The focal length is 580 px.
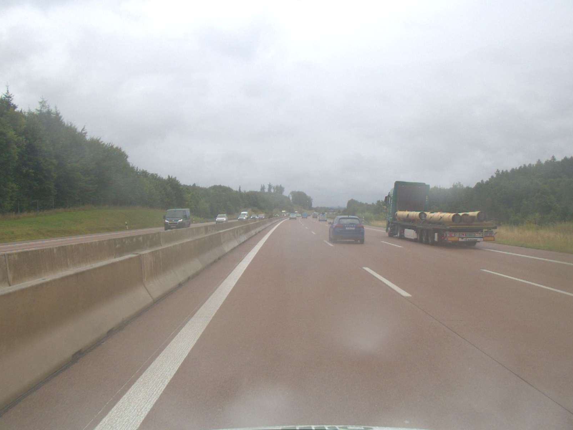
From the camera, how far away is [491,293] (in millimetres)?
11771

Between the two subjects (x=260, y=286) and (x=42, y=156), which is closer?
(x=260, y=286)

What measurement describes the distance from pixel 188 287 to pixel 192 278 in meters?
1.55

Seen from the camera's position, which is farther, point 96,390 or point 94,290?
point 94,290

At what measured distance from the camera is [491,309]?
9640 mm

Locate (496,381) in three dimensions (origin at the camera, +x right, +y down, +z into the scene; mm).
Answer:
(2003, 1506, 5481)

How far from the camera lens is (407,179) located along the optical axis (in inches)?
1623

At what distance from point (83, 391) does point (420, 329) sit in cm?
459

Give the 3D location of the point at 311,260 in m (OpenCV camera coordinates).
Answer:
(0.82, 1.45, 19.21)

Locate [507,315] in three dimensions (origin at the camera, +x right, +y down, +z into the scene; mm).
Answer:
(3513, 1516, 9129)

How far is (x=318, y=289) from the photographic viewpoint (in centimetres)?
1201

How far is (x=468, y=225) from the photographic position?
2704 cm

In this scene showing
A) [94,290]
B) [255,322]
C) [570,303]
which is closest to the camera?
[94,290]

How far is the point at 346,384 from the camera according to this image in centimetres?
527

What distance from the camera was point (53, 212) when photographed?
258ft

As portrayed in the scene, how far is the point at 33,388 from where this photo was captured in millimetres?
4975

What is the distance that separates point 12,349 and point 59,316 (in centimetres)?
108

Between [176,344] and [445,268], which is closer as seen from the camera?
[176,344]

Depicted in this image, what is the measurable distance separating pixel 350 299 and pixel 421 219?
80.0ft

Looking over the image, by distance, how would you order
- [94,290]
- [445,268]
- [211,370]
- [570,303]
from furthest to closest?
[445,268] → [570,303] → [94,290] → [211,370]

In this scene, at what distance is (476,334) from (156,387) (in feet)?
14.2

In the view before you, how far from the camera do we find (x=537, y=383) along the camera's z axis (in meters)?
5.36

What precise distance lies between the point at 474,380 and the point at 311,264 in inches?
496
